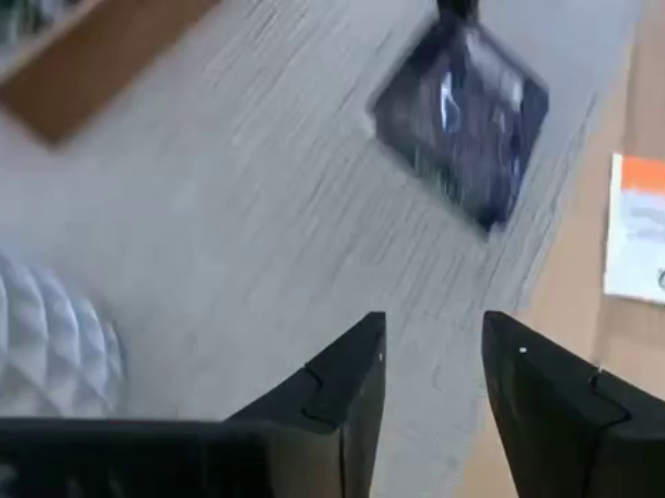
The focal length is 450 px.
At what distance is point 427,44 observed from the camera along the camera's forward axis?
14.9cm

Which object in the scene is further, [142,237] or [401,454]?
[142,237]

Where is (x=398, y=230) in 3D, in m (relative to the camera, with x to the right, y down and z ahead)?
(0.033, -0.009, 0.223)

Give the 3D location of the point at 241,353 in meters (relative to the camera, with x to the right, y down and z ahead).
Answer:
(-0.040, 0.047, 0.206)

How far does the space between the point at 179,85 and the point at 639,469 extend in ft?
0.958

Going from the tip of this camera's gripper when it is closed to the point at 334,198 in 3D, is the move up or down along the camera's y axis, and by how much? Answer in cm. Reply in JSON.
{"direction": "up", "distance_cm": 4.6}

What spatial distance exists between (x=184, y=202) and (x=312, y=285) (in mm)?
84

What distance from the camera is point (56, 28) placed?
25.4 cm

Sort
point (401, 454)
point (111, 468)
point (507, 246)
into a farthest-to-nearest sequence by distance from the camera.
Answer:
point (507, 246), point (401, 454), point (111, 468)

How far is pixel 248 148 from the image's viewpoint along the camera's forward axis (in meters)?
0.254

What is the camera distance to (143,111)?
0.274 m

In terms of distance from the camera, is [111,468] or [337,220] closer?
[111,468]

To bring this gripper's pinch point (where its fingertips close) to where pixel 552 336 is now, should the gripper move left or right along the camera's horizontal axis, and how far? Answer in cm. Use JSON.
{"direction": "right", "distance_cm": 7.7}

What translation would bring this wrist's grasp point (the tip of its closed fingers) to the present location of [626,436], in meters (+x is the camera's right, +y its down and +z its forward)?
(0.014, 0.003, -0.057)

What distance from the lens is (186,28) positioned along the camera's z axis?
30.1 cm

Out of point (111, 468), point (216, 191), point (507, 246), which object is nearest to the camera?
point (111, 468)

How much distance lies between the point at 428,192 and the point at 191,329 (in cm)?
13.3

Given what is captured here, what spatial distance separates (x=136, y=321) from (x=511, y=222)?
0.187 meters

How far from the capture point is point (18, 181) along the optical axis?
10.30 inches

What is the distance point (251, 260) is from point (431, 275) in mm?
88

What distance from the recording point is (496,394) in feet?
0.293

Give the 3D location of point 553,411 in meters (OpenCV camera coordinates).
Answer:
(0.035, 0.026, 0.067)

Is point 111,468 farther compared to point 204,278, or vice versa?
point 204,278

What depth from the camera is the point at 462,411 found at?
184 millimetres

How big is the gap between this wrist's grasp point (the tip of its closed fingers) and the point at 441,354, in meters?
0.095

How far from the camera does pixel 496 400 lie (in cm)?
8.9

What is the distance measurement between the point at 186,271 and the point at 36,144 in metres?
0.127
